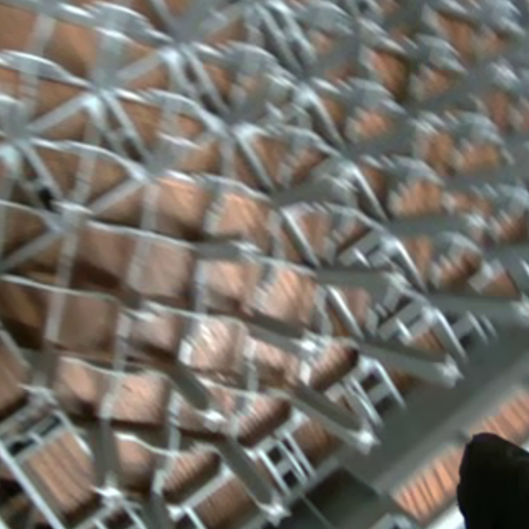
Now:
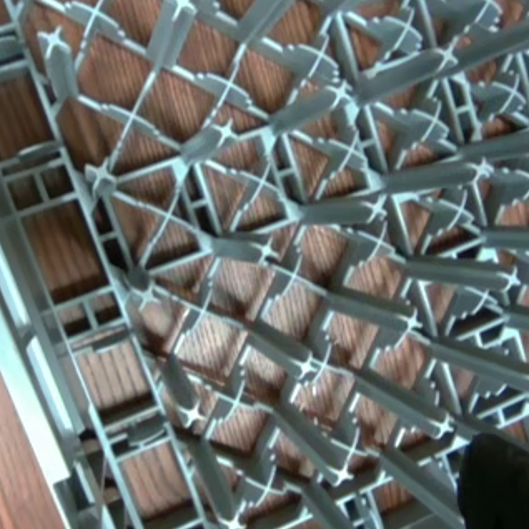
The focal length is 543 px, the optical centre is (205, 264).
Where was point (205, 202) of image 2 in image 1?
[44, 181]
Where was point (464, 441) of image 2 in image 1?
[374, 363]
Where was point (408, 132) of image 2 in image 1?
[237, 67]
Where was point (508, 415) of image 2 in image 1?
[409, 325]
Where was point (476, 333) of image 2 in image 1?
[358, 253]
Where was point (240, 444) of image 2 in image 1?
[149, 417]
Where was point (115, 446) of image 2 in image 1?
[12, 447]
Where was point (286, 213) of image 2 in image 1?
[132, 175]
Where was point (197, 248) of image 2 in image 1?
[46, 229]
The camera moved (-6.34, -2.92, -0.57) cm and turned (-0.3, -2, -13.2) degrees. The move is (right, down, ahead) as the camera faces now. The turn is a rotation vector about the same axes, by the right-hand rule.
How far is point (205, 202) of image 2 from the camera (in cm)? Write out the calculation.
In image 1: (44, 181)
Lens distortion: small
Corrected for the turn = (44, 181) rotated by (0.3, 2, 13.2) degrees = (87, 147)
Shift in x = 87 - 205 = -118 px
Pixels from centre = 87 - 205 = -118 px
Depth = (focal length * move right - pixels from centre * move ahead) / shift = (543 * (-6.34) - (-118) * (-0.57)) / (-118) = (-3442.62 - 67.26) / (-118) = -3509.88 / (-118) = 29.7 cm
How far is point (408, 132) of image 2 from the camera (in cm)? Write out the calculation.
In image 1: (237, 67)
Lens distortion: small
Corrected for the turn = (237, 67) rotated by (0.3, 2, 13.2) degrees = (301, 78)
Shift in x = 301 - 408 = -107 px
Pixels from centre = 301 - 205 = 96 px
Depth = (focal length * move right - pixels from centre * move ahead) / shift = (543 * (-6.34) - 96 * (-0.57)) / (-107) = (-3442.62 - (-54.72)) / (-107) = -3387.9 / (-107) = 31.7 cm
